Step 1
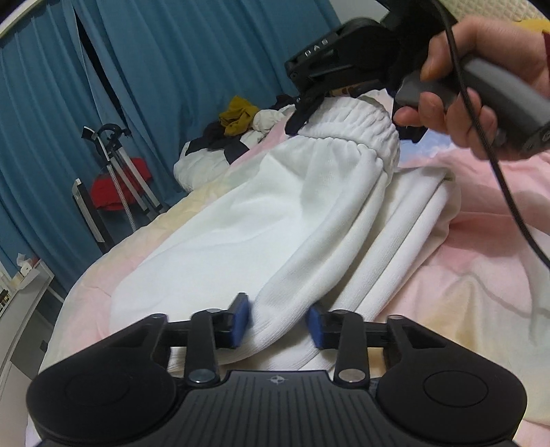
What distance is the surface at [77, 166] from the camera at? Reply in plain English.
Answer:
4 feet or so.
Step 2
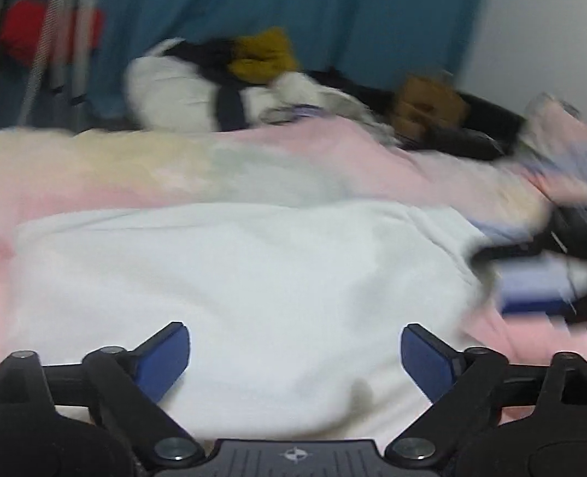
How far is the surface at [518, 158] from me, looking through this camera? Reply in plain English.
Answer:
4 feet from the camera.
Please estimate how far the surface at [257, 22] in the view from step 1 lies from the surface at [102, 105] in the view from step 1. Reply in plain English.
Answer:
It's about 4 feet.
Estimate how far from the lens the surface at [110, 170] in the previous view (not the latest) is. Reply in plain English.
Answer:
4 feet from the camera.
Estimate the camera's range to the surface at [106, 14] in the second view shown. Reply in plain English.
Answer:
About 4 feet.
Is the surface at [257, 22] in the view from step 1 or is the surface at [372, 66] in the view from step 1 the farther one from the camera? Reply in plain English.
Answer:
The surface at [257, 22] in the view from step 1 is further away.
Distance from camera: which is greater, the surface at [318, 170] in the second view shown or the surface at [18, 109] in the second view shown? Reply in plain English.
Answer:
It's the surface at [18, 109] in the second view shown.
